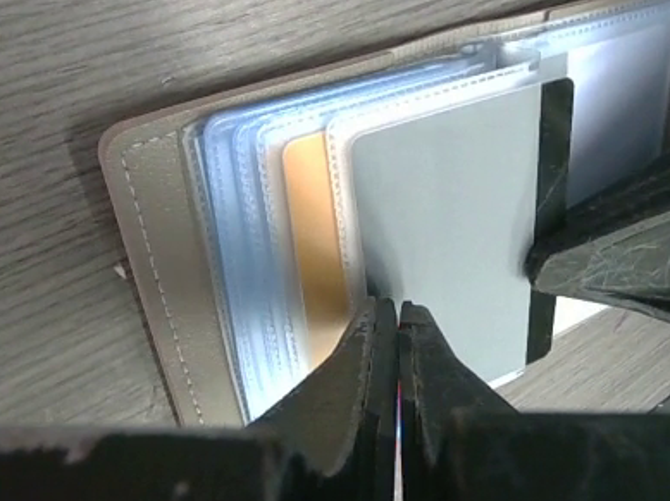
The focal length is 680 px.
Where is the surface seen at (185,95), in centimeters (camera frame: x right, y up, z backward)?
(-2.6, 2.7, -12.1)

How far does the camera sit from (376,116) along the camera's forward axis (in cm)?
13.2

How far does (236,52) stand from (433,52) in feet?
0.142

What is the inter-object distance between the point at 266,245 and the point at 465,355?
7.0 cm

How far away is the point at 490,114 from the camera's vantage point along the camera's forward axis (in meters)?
0.145

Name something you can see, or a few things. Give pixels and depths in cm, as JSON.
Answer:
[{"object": "grey card", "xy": [443, 228], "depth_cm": 15.2}, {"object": "yellow-orange credit card", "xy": [314, 245], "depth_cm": 13.9}]

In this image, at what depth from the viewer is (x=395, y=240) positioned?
0.147 metres

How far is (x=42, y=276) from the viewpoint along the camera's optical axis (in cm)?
12.3

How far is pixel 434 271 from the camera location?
157 millimetres

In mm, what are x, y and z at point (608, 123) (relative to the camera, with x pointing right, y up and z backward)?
(72, 34, -170)

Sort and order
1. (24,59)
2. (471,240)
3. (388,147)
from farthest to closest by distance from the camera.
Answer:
(471,240) → (388,147) → (24,59)

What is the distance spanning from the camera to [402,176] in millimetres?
140

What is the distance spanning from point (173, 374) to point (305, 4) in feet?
0.253

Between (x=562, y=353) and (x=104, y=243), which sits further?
(x=562, y=353)

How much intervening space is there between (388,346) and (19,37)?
0.242 ft

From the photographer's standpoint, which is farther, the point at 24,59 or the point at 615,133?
the point at 615,133

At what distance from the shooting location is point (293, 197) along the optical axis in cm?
13.2

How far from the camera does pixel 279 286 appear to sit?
0.140m
